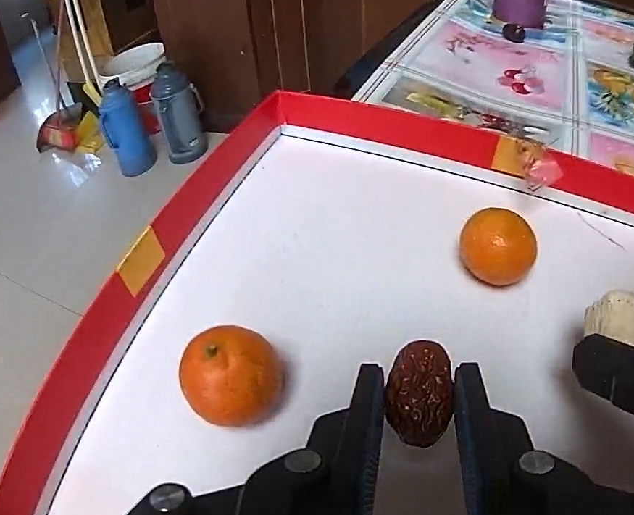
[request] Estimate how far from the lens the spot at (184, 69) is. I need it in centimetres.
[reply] 152.1 cm
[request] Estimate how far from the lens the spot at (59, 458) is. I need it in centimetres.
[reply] 13.7 cm
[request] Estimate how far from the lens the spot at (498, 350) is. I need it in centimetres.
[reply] 15.7 cm
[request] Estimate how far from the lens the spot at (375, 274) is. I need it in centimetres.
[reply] 18.6 cm
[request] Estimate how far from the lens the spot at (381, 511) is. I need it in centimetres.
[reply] 12.5 cm
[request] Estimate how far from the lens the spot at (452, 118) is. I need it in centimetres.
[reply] 27.7 cm
